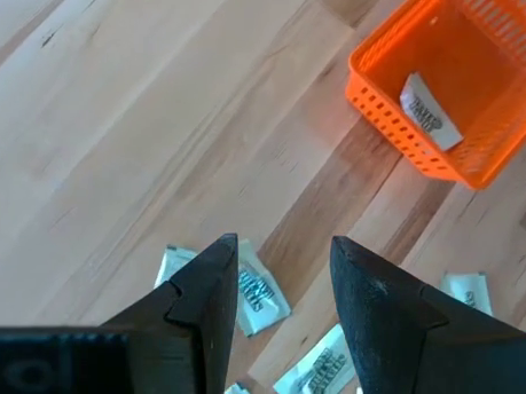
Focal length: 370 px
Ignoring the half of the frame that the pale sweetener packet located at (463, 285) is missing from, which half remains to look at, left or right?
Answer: Right
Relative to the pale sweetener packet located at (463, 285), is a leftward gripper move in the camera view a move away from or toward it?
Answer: Away from
